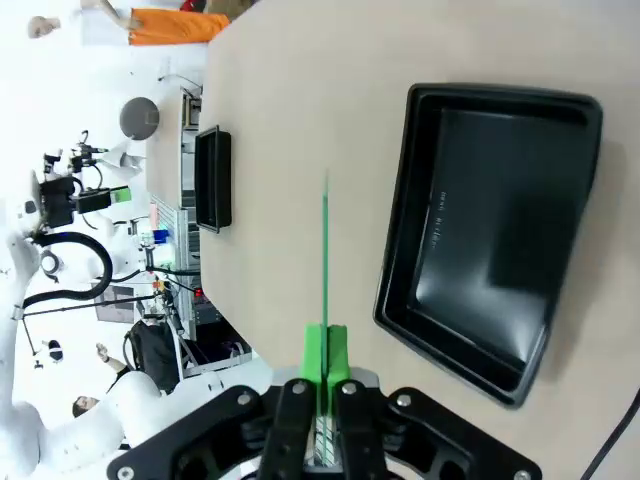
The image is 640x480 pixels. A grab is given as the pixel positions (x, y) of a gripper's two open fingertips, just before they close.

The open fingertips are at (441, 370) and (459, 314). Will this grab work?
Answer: Yes

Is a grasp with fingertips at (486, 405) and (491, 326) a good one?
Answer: Yes

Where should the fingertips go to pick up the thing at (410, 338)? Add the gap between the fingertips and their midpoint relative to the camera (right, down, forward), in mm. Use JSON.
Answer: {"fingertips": [[547, 253], [593, 270]], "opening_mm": 32, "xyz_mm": [148, 8, 176]}

